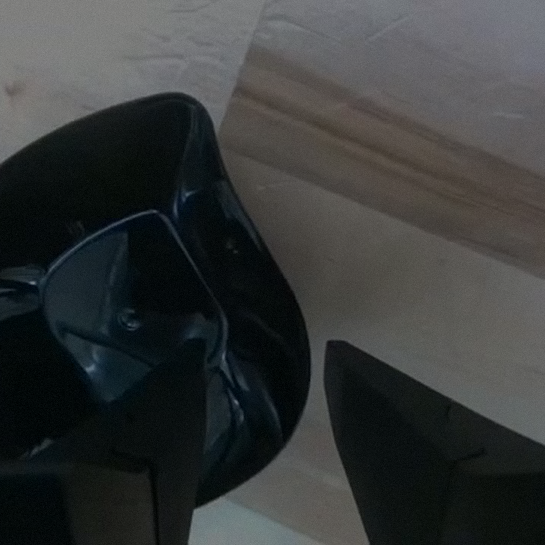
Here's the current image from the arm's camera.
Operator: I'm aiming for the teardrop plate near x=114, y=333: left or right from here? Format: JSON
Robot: {"estimate": "left"}
